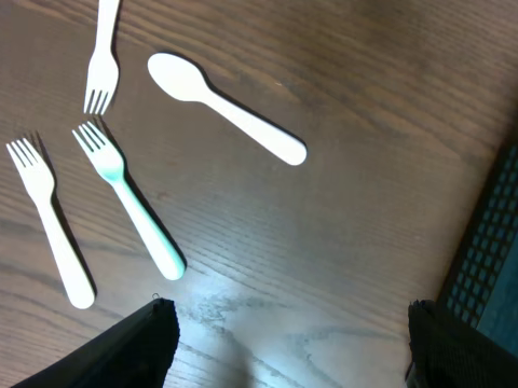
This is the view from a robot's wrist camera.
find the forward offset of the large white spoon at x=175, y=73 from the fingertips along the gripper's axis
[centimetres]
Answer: 25.7 cm
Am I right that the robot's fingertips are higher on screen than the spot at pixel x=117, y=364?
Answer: Yes
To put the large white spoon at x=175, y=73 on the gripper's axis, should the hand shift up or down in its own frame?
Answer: Up
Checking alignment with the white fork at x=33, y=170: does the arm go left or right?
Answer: Left
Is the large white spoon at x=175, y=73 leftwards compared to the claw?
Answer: Yes
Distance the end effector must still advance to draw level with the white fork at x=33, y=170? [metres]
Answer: 0.222 m
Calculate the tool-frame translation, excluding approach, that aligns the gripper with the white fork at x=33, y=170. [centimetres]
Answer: Left by 23.2 cm and down by 4.7 cm
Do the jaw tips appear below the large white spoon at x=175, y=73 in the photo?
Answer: Yes
